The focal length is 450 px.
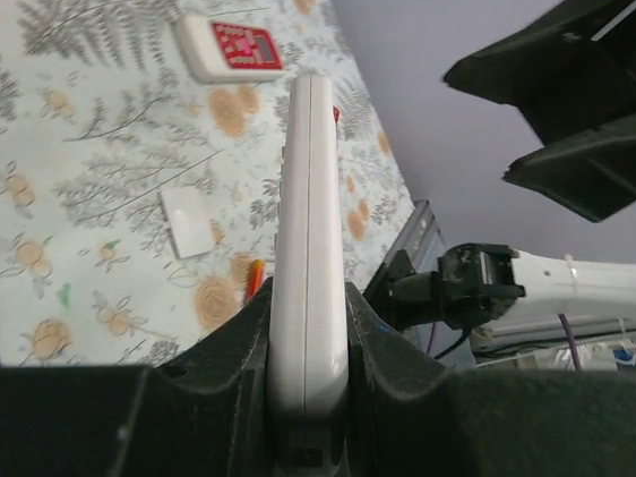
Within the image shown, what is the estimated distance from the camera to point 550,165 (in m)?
0.191

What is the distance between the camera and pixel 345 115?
0.606 meters

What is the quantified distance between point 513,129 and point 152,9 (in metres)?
0.555

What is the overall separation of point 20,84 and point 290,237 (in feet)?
0.719

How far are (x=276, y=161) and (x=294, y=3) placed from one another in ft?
0.853

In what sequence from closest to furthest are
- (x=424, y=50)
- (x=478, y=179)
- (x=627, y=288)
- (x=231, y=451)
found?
(x=231, y=451)
(x=627, y=288)
(x=424, y=50)
(x=478, y=179)

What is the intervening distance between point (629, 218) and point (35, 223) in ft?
2.534

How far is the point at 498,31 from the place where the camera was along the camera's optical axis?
64.1cm

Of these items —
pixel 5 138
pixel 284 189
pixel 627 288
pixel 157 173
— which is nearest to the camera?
pixel 284 189

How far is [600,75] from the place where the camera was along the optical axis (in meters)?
0.230

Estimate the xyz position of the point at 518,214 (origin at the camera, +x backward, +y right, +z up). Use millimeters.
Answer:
(-738, 335, 40)

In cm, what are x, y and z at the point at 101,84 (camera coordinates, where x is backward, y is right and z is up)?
(-28.3, -14.0, 9.9)

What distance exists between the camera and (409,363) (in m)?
0.083

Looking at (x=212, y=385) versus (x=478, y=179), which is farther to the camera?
(x=478, y=179)

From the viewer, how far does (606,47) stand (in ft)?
0.757

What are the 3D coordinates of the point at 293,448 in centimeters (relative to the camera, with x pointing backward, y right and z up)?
(-9.0, -0.5, -4.3)

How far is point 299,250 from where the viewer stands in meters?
0.106

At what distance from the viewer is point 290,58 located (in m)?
0.511

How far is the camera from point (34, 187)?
0.757ft

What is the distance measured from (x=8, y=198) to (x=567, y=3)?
0.964 ft

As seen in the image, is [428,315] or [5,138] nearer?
[5,138]

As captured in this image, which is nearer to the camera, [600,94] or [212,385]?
[212,385]

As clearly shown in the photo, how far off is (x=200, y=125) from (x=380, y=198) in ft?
1.099
